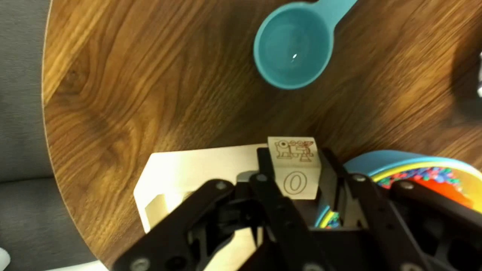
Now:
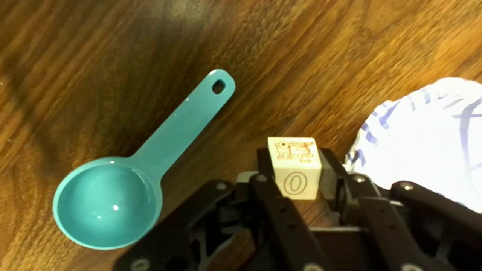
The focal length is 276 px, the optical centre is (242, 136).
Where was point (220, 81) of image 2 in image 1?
out of view
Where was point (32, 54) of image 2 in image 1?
out of view
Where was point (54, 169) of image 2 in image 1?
[235, 29]
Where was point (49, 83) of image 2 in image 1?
out of view
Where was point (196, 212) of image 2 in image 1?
on the gripper
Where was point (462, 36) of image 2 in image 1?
out of view
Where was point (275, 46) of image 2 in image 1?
out of view
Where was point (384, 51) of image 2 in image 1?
out of view
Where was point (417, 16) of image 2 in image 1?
out of view
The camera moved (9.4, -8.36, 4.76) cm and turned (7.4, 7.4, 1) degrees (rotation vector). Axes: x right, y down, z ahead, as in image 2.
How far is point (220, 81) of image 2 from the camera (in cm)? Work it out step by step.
In image 1: out of view, so can't triangulate
Estimated depth ≈ 19.2 cm
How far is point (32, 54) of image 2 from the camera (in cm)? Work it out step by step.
In image 1: out of view, so can't triangulate
Estimated depth ≈ 16.8 cm
